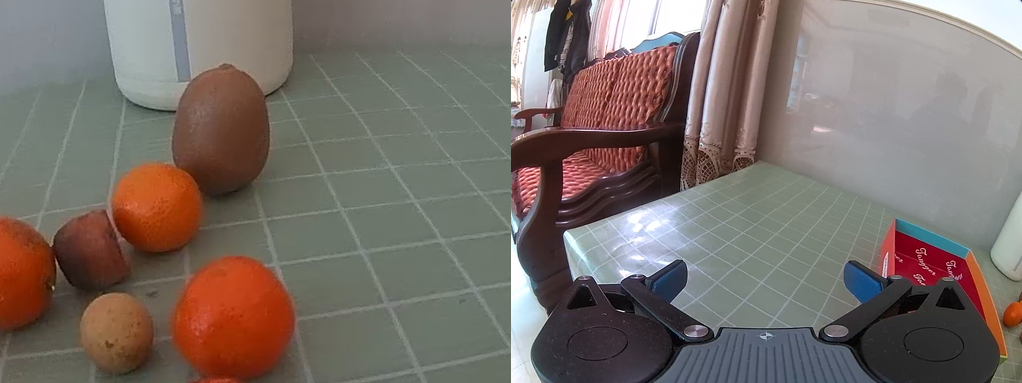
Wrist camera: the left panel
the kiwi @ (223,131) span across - 0.045 meters
